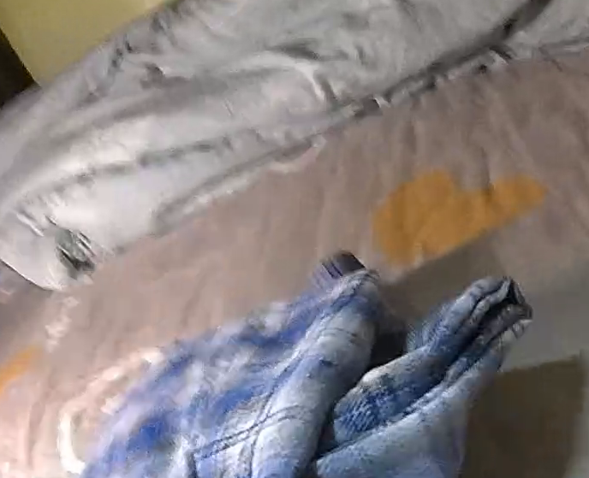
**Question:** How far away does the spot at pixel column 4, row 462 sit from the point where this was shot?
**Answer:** 440 millimetres

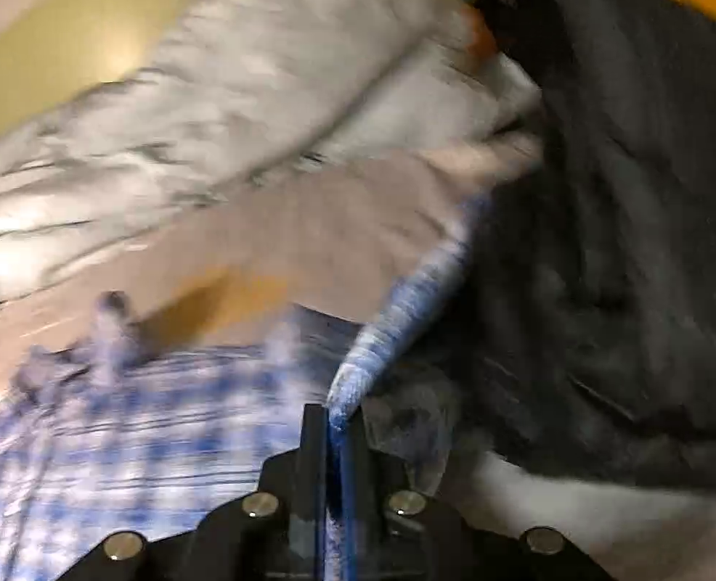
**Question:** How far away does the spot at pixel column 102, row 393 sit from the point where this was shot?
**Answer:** 323 millimetres

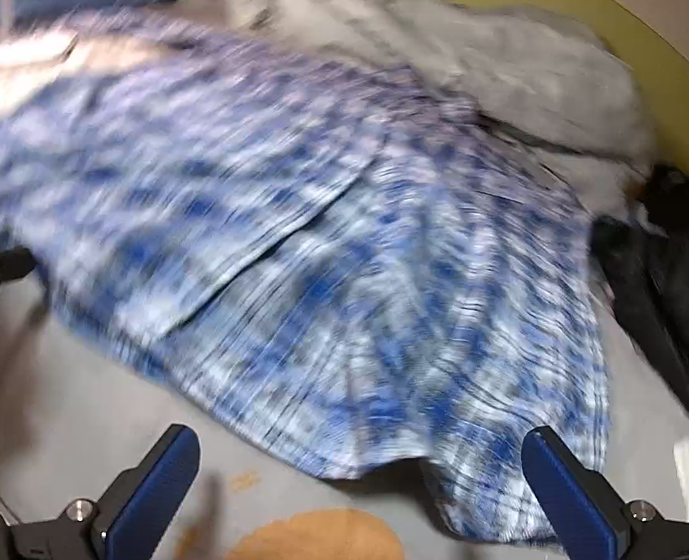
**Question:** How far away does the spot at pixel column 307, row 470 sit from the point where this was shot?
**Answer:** 144 millimetres

